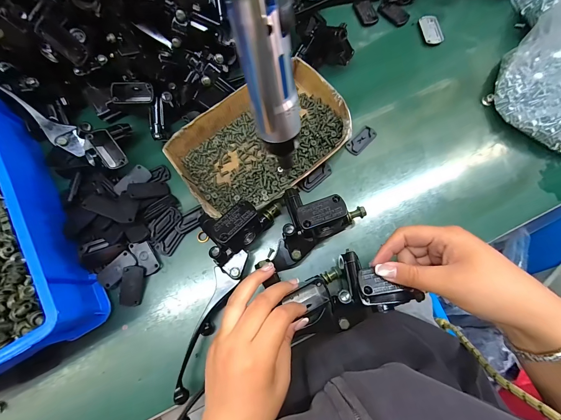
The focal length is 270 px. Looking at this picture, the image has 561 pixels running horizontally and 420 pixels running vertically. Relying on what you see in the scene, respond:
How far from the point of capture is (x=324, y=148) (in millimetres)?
368

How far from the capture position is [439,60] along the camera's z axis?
0.571 metres

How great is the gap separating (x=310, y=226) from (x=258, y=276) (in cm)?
7.3

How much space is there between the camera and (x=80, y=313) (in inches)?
11.84

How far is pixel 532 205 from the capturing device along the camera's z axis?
0.356 meters

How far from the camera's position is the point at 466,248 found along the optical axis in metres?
0.231

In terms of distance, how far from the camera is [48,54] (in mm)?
308

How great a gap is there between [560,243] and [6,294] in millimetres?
939

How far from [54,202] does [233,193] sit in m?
0.237

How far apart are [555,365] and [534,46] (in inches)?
14.62

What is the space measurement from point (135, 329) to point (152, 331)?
0.069 feet

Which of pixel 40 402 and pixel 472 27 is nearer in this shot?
pixel 40 402

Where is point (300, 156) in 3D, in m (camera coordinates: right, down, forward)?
(0.027, -0.073, 0.368)

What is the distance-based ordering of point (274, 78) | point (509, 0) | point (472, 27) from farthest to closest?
point (472, 27), point (509, 0), point (274, 78)

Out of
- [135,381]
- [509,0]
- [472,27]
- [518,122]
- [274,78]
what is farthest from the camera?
[472,27]

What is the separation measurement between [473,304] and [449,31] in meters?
0.535

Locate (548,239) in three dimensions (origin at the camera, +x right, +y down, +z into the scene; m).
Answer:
(0.581, 0.064, 0.589)

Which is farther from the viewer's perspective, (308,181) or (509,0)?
(509,0)

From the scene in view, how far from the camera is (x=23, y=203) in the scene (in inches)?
11.40

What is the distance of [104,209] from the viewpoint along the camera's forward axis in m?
0.342

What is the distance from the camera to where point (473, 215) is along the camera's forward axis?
356 millimetres

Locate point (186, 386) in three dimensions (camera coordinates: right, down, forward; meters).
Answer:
(-0.106, 0.201, 0.308)

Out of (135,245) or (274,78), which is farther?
(135,245)
